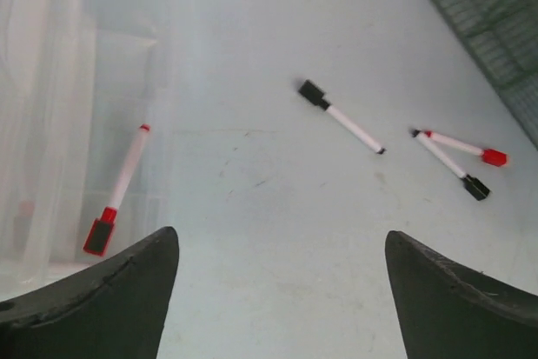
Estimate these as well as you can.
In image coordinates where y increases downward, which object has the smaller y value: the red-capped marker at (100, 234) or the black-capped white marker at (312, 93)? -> the black-capped white marker
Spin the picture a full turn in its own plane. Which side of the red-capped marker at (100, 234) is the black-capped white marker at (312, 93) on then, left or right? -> right
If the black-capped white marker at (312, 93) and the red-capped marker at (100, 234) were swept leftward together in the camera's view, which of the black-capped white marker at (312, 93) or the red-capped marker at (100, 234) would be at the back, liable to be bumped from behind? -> the black-capped white marker
